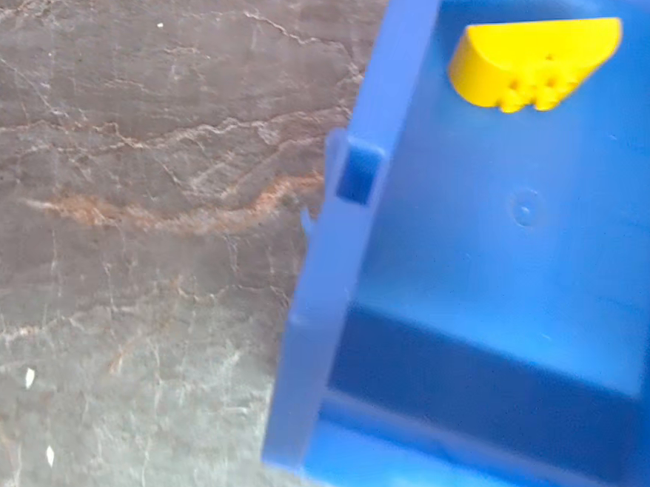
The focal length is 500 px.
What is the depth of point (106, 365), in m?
0.198
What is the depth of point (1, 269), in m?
0.203
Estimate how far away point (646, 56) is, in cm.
23.5
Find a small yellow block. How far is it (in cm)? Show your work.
Pixel: (524, 63)
Opposite edges: (448, 71), (604, 62)
Size in pixels = sqrt((604 - 448)^2 + (71 - 62)^2) = 156 px
Real size ≈ 6.1 cm
Depth = focal length * real size / size in pixels = 500 * 6.1 / 156 = 19.6 cm
